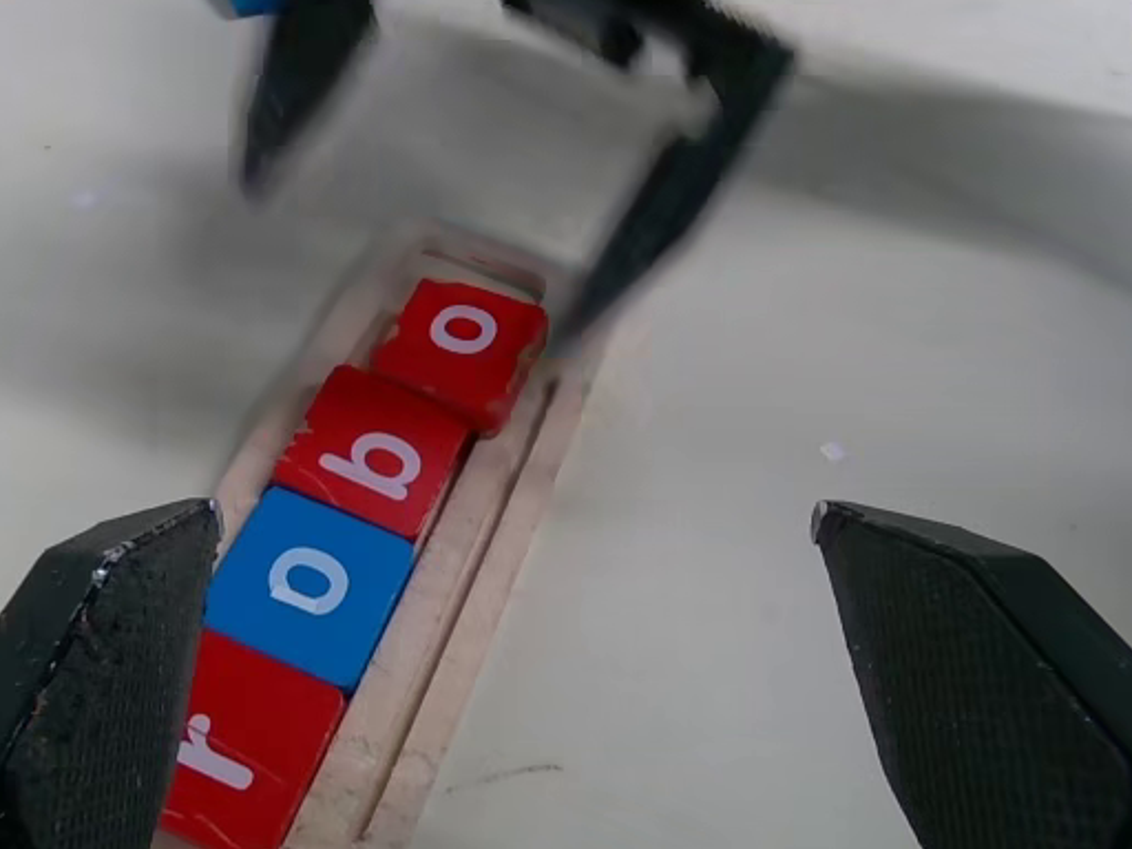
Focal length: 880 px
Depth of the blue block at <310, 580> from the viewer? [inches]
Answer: 6.2 in.
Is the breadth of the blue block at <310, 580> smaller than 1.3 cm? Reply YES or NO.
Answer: NO.
